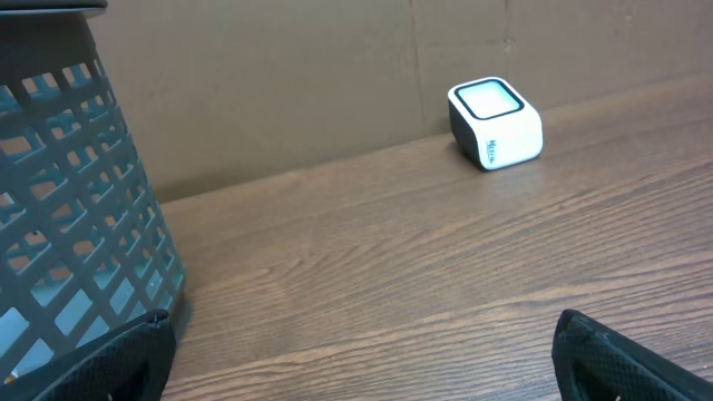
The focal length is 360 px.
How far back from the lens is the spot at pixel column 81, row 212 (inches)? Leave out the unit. 9.2
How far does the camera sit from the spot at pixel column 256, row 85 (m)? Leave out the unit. 0.573
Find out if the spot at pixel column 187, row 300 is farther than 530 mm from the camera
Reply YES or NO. NO
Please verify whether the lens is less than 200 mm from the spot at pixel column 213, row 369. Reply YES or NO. NO
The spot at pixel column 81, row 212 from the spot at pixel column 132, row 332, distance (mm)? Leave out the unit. 207
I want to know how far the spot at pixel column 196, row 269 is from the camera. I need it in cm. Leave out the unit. 43.3
